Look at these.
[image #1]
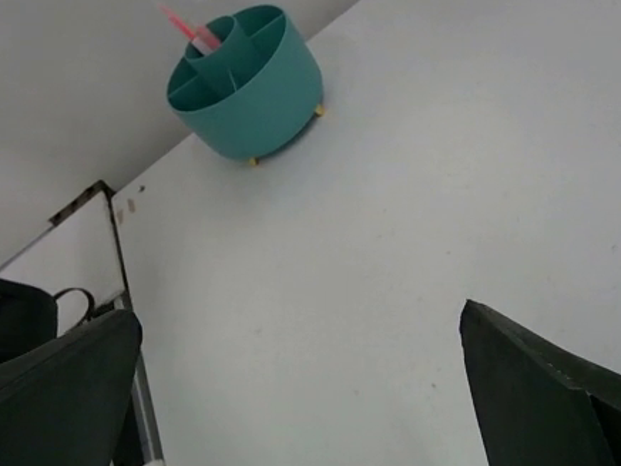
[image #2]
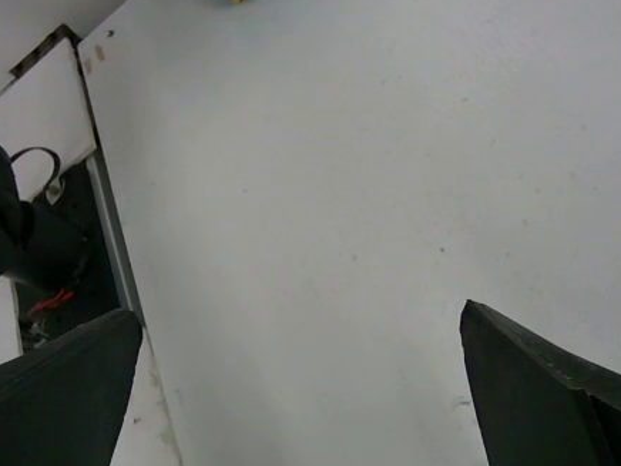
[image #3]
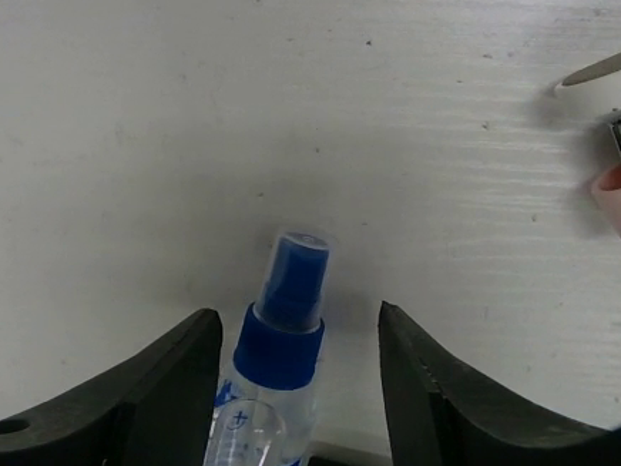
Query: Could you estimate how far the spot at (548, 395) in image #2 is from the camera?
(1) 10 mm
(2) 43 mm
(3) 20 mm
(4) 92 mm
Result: (4)
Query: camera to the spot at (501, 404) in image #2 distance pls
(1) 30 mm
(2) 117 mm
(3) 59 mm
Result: (2)
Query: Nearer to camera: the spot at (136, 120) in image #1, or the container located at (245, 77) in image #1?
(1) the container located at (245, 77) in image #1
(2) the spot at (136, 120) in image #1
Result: (1)
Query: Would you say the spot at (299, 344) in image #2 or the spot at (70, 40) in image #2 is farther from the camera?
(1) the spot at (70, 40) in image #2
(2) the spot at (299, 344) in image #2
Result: (1)
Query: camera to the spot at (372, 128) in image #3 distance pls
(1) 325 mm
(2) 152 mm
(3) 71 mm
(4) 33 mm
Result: (2)
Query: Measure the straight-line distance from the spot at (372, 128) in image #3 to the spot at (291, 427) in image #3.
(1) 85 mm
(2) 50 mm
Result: (1)
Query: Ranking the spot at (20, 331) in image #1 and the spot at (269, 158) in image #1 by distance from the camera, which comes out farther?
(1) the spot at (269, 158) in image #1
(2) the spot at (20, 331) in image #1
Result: (1)
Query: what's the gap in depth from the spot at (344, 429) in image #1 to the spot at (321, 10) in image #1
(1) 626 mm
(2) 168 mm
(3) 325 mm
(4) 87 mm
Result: (3)
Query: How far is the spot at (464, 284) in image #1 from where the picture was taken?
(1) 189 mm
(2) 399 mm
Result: (2)
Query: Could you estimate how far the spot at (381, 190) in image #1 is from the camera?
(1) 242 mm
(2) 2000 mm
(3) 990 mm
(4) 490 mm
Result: (4)
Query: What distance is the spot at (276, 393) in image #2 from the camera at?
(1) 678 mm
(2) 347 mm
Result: (2)
